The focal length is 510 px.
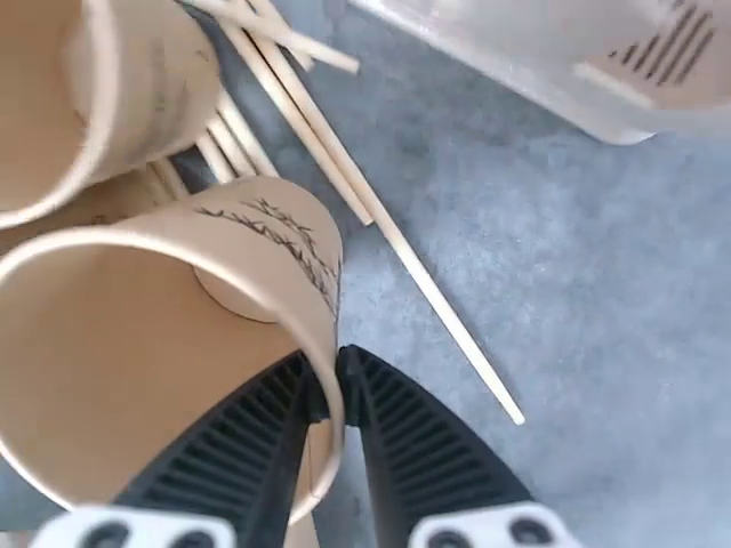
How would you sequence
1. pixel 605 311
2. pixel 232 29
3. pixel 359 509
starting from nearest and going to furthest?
pixel 232 29, pixel 605 311, pixel 359 509

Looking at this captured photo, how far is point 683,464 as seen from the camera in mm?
218

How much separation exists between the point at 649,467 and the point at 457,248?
12.7 cm

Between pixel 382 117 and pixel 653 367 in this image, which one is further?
pixel 653 367

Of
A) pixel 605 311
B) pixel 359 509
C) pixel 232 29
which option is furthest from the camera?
pixel 359 509

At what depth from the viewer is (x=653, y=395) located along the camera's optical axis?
0.211 metres

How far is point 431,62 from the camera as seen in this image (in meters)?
0.180

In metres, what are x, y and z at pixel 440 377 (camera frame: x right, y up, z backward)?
(0.027, -0.043, -0.214)

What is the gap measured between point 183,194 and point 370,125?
76 mm

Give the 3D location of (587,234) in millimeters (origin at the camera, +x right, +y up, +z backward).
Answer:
(79, 15, -194)

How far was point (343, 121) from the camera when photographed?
0.616ft

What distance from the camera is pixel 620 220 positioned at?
0.631ft

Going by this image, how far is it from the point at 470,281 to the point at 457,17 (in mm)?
93

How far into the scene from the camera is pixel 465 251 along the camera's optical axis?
0.653ft

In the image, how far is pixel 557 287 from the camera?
0.659ft

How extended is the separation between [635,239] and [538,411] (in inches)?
3.13

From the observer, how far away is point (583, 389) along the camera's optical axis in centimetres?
21.2

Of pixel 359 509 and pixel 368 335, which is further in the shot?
pixel 359 509

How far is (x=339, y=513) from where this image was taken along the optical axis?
0.235 metres

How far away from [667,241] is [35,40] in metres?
0.230

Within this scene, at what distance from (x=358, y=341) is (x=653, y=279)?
117 mm

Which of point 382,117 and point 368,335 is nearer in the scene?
point 382,117

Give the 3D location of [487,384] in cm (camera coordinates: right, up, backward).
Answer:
(4.6, -4.5, -21.3)
